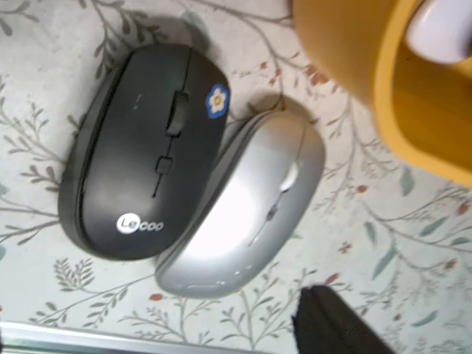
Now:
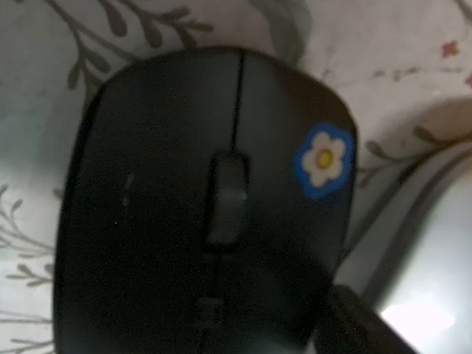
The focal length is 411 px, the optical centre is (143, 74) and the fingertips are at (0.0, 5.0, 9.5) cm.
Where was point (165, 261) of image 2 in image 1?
[142, 137]
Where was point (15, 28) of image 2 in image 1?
[77, 21]
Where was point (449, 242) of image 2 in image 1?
[256, 152]
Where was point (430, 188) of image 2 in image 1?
[250, 129]
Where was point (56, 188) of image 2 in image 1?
[70, 113]
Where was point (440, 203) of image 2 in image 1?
[254, 136]
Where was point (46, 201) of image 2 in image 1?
[62, 122]
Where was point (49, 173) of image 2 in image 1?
[70, 104]
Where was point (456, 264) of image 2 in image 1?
[258, 164]
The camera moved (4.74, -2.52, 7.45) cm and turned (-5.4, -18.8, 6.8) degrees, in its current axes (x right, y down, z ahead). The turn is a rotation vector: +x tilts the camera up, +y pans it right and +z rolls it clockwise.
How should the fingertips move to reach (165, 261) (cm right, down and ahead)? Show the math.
Same point in image 1: (142, 137)
Lens distortion: small
Without the rotation = (142, 137) rotated by (5.4, 18.8, -6.8) degrees = (287, 91)
Parallax in y = 91 − 261 = -170 px
Pixels from centre = 91 − 74 = 17 px
Depth = (focal length × move down − pixels from centre × move ahead) ÷ parallax = (411 × (-2.52) − 17 × 7.45) ÷ (-170) = (-1035.72 − 126.65) ÷ (-170) = -1162.37 ÷ (-170) = 6.8 cm
Right of the camera ≈ 0.4 cm
Down from the camera ≈ 2.9 cm
Offset = (right, down, depth) − fingertips = (0.4, 2.9, 6.8) − (0.0, 5.0, 9.5) = (0.4, -2.1, -2.7) cm
Between the fingers? no
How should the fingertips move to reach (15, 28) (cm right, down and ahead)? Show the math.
Same point in image 1: (77, 21)
Lens distortion: small
Without the rotation = (77, 21) rotated by (5.4, 18.8, -6.8) degrees = (205, -19)
Parallax in x = 205 − 15 = 190 px
Pixels from centre = 205 − 143 = 62 px
Depth = (focal length × move right − pixels from centre × move ahead) ÷ parallax = (411 × 4.74 − 62 × 7.45) ÷ 190 = (1948.14 − 461.9) ÷ 190 = 1486.24 ÷ 190 = 7.8 cm
Right of the camera = (x − centre x) × depth ÷ focal length = (15 − 143) × 7.8 ÷ 411 = -2.4 cm
Down from the camera = (y − centre y) × depth ÷ focal length = (28 − 74) × 7.8 ÷ 411 = -0.9 cm
Offset = (right, down, depth) − fingertips = (-2.4, -0.9, 7.8) − (0.0, 5.0, 9.5) = (-2.4, -5.9, -1.7) cm
Between the fingers? no
